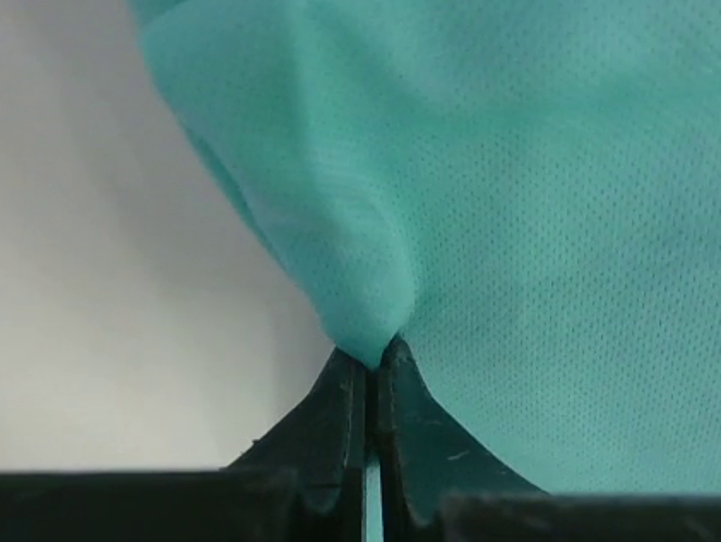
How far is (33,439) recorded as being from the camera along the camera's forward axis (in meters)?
0.199

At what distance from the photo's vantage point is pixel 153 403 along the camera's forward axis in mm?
187

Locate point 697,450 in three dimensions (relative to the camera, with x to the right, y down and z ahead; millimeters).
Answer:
(81, 43, 159)

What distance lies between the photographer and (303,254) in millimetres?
130

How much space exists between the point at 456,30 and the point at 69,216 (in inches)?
3.70

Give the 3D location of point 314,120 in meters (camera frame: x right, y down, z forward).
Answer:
(-0.008, -0.026, 0.117)

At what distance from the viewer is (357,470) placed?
79 millimetres

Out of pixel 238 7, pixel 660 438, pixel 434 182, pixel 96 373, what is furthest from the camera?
pixel 96 373

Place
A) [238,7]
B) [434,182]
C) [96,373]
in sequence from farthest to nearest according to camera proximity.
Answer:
[96,373] → [434,182] → [238,7]

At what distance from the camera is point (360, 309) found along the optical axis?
0.134 meters

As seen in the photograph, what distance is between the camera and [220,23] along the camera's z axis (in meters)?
0.109

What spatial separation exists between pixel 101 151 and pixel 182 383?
0.228ft

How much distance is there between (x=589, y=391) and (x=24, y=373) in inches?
5.75

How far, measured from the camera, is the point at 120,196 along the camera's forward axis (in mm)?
146

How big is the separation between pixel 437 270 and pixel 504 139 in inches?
1.20

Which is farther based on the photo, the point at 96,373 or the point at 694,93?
the point at 96,373

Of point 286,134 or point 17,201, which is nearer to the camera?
point 286,134

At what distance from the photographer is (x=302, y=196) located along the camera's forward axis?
0.405 ft

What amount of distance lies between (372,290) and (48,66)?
76 mm

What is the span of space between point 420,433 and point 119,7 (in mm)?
92

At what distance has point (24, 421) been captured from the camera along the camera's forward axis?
0.634 ft

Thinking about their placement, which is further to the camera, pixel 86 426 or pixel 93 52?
pixel 86 426

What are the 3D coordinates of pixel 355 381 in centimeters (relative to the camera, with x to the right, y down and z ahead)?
(-0.1, 1.9, 11.5)
